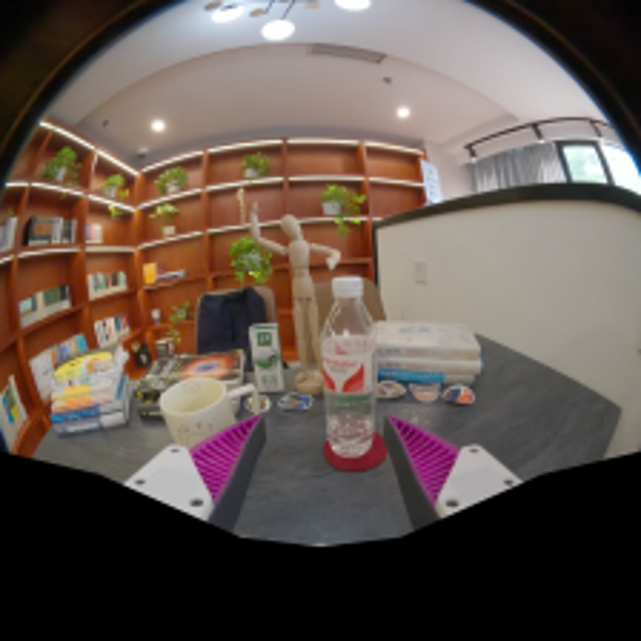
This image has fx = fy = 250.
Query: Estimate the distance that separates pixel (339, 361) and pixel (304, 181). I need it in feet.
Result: 7.8
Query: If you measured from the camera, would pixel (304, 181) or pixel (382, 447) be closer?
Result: pixel (382, 447)
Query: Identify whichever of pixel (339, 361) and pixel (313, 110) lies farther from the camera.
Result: pixel (313, 110)
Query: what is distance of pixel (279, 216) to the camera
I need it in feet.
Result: 7.5
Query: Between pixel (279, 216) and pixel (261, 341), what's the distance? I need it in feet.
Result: 7.0
